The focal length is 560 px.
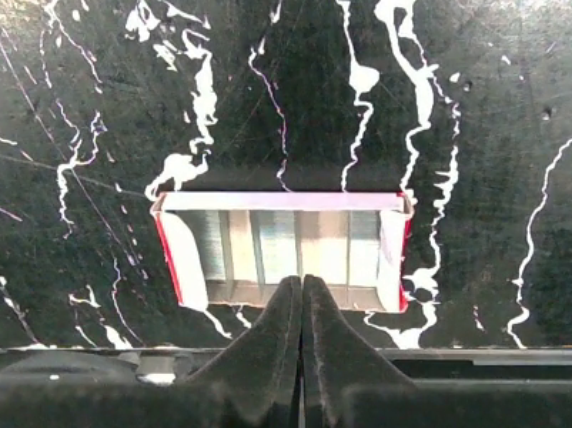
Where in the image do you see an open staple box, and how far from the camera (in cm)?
[280,247], 16.3 cm

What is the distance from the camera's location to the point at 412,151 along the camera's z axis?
145 mm

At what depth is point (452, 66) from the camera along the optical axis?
12.9 centimetres

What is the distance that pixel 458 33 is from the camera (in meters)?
0.124

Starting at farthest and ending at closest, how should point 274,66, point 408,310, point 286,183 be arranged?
point 408,310
point 286,183
point 274,66

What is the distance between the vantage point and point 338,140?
0.145m

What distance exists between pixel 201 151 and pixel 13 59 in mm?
52

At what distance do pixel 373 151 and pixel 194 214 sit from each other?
0.051 m

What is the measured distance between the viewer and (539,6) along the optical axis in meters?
0.119

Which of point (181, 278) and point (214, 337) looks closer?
point (181, 278)

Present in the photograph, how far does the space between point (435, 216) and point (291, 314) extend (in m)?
0.063

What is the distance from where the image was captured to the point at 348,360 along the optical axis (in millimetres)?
89

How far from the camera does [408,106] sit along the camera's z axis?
13.7 centimetres

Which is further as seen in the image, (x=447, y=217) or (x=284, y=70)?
(x=447, y=217)

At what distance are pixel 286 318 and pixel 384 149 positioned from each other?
5.7 cm

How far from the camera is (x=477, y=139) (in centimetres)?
14.0

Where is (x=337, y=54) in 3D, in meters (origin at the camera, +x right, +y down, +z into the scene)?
(0.012, -0.037, 0.131)

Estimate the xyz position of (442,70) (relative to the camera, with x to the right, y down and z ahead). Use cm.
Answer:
(3.7, -3.4, 13.0)
